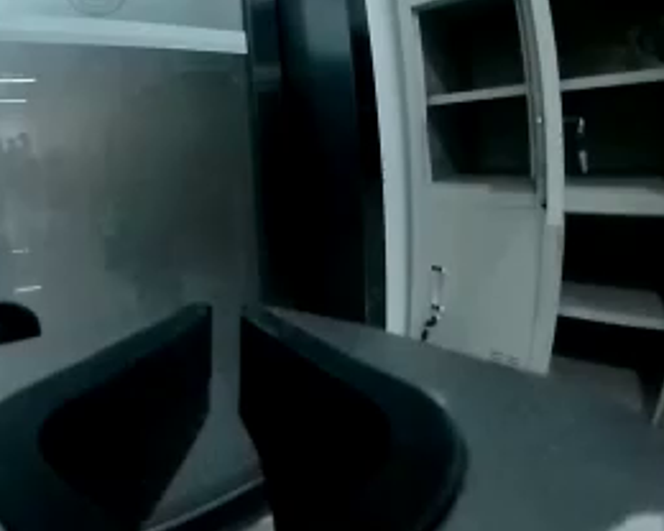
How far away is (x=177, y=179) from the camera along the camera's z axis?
0.686 metres

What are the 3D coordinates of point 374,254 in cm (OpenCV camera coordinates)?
(8.6, -2.2, 83.1)

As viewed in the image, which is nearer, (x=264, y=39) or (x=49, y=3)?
(x=49, y=3)

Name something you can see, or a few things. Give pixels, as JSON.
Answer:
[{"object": "lockers", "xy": [614, 44]}]

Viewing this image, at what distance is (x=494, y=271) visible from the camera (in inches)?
34.07

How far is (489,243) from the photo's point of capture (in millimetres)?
853

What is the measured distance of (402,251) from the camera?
92.5cm

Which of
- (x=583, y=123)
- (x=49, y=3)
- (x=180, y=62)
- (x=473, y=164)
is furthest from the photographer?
(x=473, y=164)

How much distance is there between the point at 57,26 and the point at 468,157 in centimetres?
100.2

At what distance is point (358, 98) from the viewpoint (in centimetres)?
71.2

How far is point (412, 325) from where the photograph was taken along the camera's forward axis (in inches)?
40.13

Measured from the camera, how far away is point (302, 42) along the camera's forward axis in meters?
0.732

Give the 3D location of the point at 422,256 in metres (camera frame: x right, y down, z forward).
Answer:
(0.210, -0.016, 0.951)

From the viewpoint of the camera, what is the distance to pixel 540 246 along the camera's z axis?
2.569 feet

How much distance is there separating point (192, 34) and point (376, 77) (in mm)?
397

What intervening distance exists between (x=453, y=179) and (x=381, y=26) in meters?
0.390

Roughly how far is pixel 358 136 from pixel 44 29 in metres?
0.614
